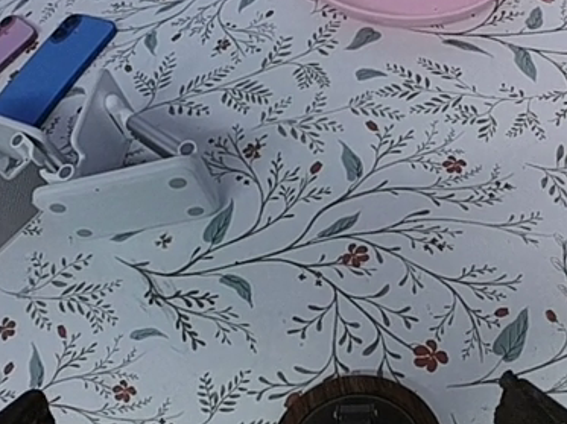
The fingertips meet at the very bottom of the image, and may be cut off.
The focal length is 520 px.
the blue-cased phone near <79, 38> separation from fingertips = 441mm
